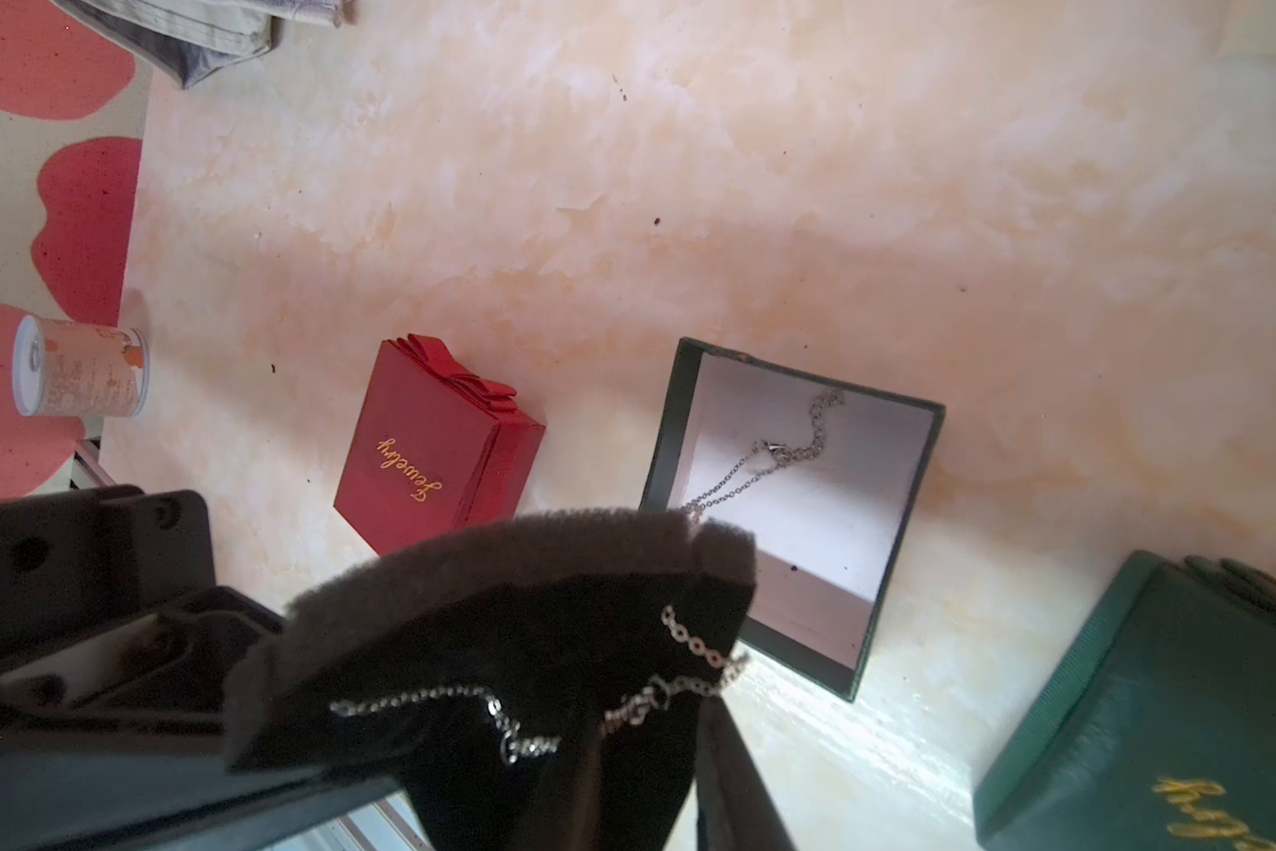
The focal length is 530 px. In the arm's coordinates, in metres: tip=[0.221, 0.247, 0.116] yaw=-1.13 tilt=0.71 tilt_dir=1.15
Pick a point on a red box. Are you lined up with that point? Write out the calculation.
Red box: at (447, 440)
Where the gripper would land if lowered vertically: (644, 728)
Offset right in the picture: about -0.132 m
Offset up in the picture: about 0.051 m
Picture right, in the arm's axes = (cos(yaw), sin(yaw)) = (cos(-1.13), sin(-1.13)) = (0.427, -0.904)
Picture up, in the arm's axes = (-sin(yaw), cos(yaw)) = (0.904, 0.427)
Move = offset right * picture right + offset up * picture up = -0.132 * (0.427, -0.904) + 0.051 * (0.904, 0.427) = (-0.010, 0.141) m
Target = tip + move = (0.221, 0.247) + (-0.010, 0.141) = (0.211, 0.388) m
Distance to move = sqrt((-0.010)^2 + 0.141^2) = 0.141 m
Lined up (within 0.02 m)? 0.141 >= 0.02, so no
